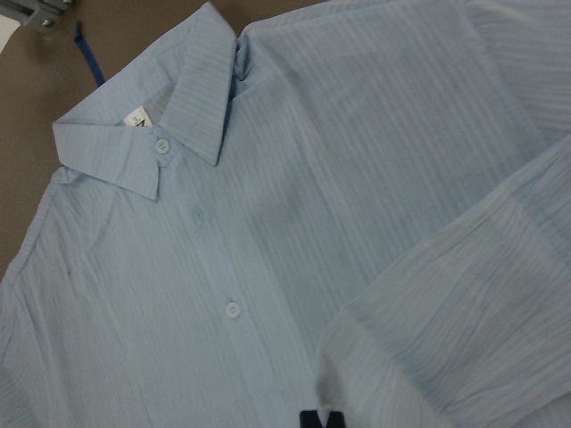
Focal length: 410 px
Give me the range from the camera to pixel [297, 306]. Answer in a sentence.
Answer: I'd estimate 30.6 cm.
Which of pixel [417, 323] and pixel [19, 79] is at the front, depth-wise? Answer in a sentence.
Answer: Pixel [417, 323] is closer to the camera.
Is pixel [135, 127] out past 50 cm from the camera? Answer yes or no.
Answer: no
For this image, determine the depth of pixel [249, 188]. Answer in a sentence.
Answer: The depth is 32.0 cm.
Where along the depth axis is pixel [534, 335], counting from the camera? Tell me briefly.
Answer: 22.3 cm from the camera.
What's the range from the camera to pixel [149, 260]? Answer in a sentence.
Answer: It's about 36.3 cm away.
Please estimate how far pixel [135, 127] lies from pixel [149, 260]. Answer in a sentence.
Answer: My estimate is 11.8 cm.
